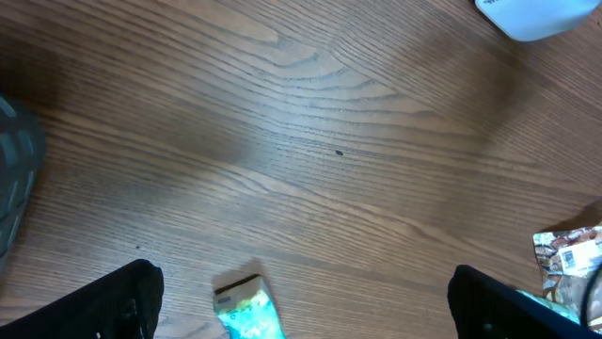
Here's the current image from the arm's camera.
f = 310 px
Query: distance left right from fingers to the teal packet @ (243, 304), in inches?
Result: Left 2.1 in
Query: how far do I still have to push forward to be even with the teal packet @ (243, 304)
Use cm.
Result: 12.5 cm
